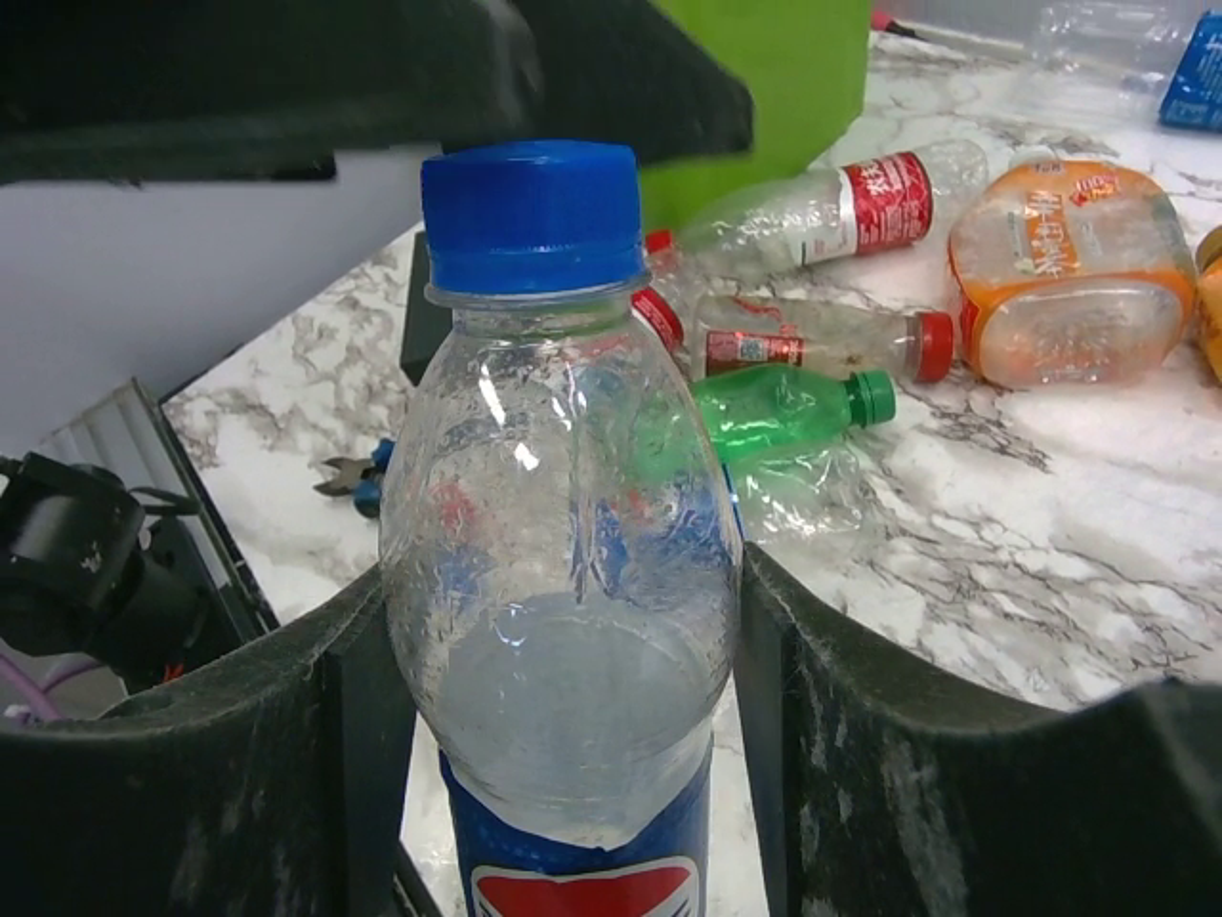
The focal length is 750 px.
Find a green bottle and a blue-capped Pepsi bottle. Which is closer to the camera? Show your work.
Green bottle: at (770, 405), depth ~ 40.0 cm
Blue-capped Pepsi bottle: at (562, 549), depth ~ 9.9 cm
Compare the depths: 9.9 < 40.0
Closer to the camera: blue-capped Pepsi bottle
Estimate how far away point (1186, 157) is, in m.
0.501
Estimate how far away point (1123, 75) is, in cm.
53.6
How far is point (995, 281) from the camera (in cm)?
41.3
